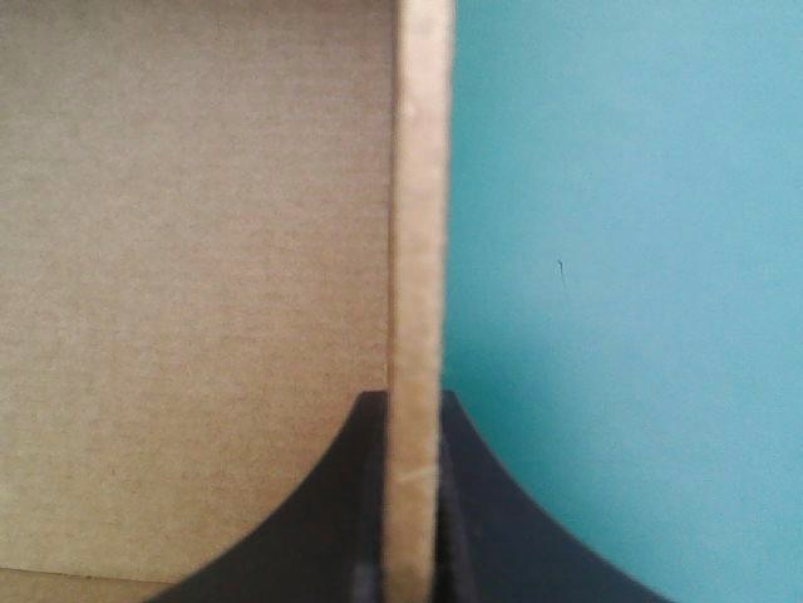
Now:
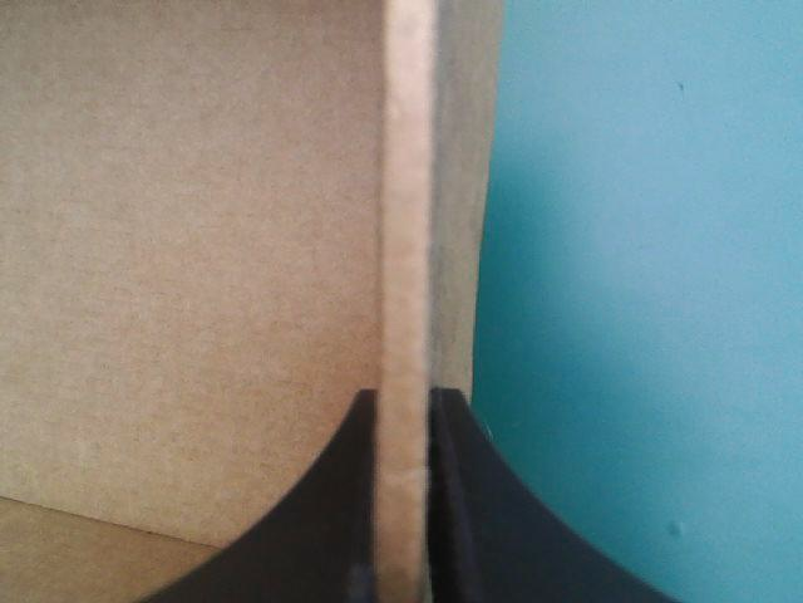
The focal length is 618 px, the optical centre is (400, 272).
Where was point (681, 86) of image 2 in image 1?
[562, 263]
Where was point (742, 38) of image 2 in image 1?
[604, 236]
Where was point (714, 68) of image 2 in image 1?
[584, 254]
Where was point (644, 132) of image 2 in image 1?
[534, 292]
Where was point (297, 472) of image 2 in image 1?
[249, 488]
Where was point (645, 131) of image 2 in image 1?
[535, 291]
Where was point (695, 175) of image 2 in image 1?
[566, 326]
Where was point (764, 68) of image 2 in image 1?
[617, 258]
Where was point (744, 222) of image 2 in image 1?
[597, 364]
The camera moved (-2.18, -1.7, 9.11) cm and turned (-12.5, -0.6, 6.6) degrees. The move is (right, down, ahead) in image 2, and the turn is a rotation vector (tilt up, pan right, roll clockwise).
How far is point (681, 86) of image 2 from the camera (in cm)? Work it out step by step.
Match in image 1: (562, 263)
Lens distortion: small
Without the rotation = (562, 263) rotated by (12.5, 0.6, -6.6) degrees = (564, 106)
Disparity in x = 564 - 681 = -117 px
Pixels from centre = 564 - 400 = 164 px
Depth = (focal length · move right - pixels from centre · move ahead) / disparity = (618 · (-2.18) - 164 · 9.11) / (-117) = (-1347.24 - 1494.04) / (-117) = -2841.28 / (-117) = 24.3 cm
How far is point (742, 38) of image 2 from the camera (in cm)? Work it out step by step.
Match in image 1: (604, 236)
Lens distortion: small
Without the rotation = (604, 236) rotated by (12.5, 0.6, -6.6) degrees = (606, 71)
Disparity in x = 606 - 742 = -136 px
Pixels from centre = 606 - 400 = 206 px
Depth = (focal length · move right - pixels from centre · move ahead) / disparity = (618 · (-2.18) - 206 · 9.11) / (-136) = (-1347.24 - 1876.66) / (-136) = -3223.9 / (-136) = 23.7 cm
